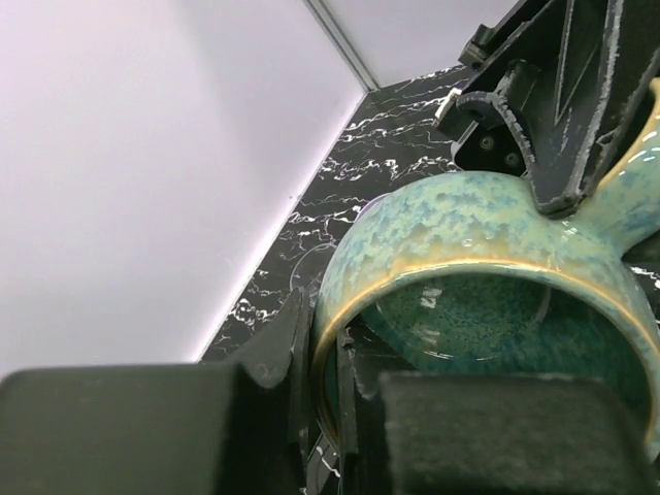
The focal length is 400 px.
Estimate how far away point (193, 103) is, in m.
0.721
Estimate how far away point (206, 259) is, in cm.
75.9
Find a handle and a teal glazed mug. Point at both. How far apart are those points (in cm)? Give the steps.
Handle: pixel (622, 211), depth: about 9.5 cm
Teal glazed mug: pixel (472, 284), depth: about 14.7 cm
Gap across the image: about 2.8 cm
Depth gap = 14.7 - 9.5 = 5.2 cm
Distance = sqrt(gap across the image^2 + depth gap^2) = sqrt(2.8^2 + 5.2^2) = 5.9 cm
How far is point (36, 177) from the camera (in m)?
0.581
